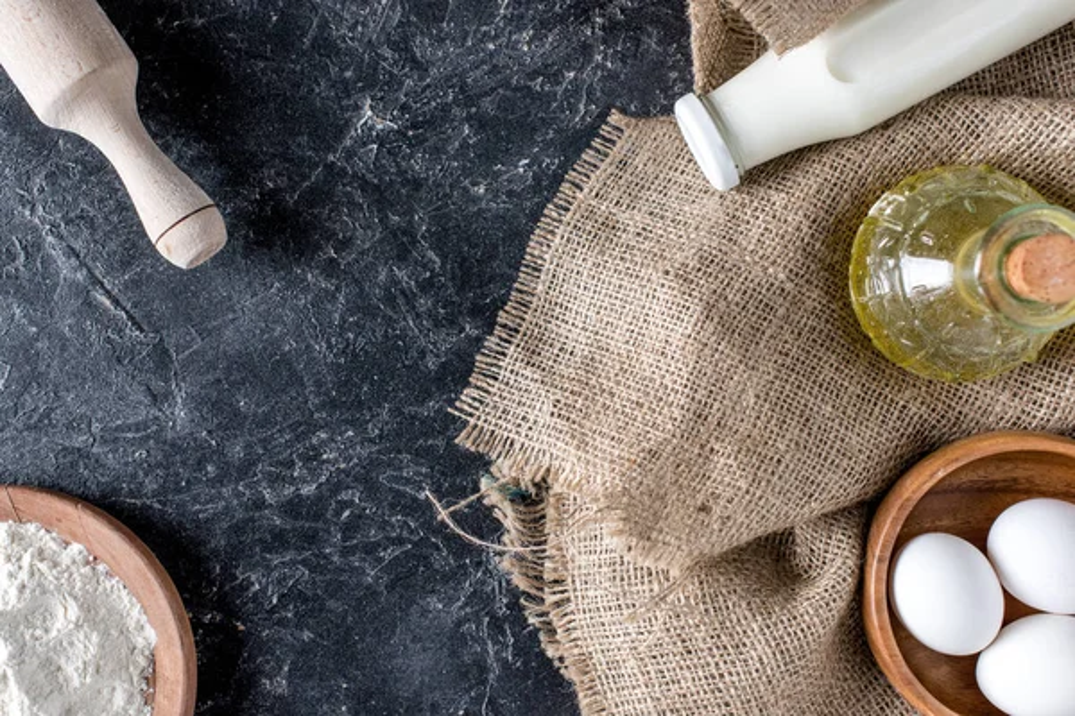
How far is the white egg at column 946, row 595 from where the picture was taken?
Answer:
It's roughly 0.711 m from the lens.
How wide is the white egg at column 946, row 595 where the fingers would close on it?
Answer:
0.045 m or so.
